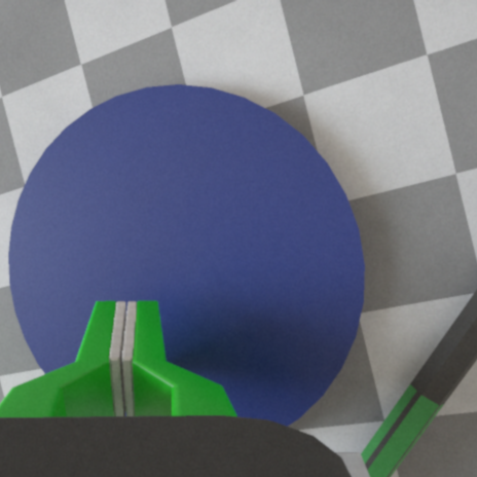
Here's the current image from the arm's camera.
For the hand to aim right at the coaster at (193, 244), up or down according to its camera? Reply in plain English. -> Should be up.
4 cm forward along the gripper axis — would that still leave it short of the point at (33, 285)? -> no
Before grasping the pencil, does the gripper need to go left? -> no
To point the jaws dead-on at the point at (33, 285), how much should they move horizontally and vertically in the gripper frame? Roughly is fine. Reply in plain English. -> Go 3 cm to the left and 0 cm up.
